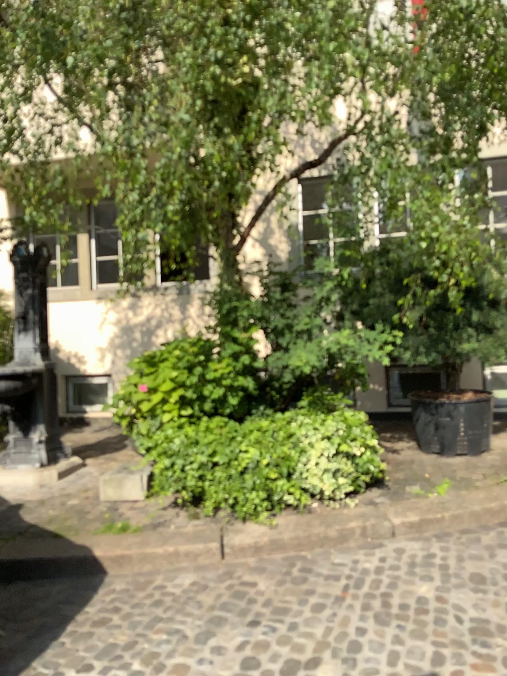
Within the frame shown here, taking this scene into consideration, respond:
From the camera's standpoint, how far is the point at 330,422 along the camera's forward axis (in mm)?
3895

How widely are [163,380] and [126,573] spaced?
4.73ft

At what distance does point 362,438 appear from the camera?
13.3 ft

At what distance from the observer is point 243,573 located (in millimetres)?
3109

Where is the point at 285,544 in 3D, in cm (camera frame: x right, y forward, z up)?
(19, 346, -130)

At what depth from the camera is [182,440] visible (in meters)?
3.87

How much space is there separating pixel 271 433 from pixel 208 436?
444mm

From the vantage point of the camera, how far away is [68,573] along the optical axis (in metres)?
3.32

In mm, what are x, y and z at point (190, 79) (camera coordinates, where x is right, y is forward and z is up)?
(-359, 3086, 1433)

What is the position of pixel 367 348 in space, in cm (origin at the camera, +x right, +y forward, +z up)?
(90, 443, -10)

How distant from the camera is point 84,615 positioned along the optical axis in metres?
2.77

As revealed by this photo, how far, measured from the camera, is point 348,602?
2729 mm

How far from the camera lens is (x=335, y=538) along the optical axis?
3.50 meters

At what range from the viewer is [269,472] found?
3.68 meters

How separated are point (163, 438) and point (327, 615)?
175 centimetres

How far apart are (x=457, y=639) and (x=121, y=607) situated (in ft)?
5.28
